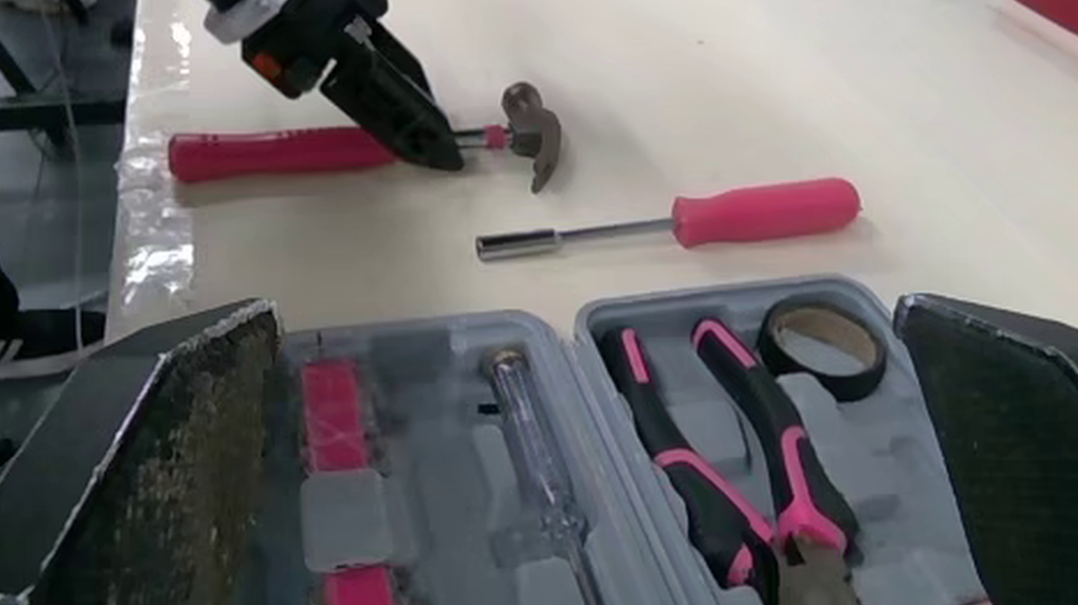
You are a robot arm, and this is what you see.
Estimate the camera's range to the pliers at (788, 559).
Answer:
Approximately 24.4cm
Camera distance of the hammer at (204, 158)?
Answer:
Approximately 39.4cm
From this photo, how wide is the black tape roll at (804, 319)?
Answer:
Approximately 4.2cm
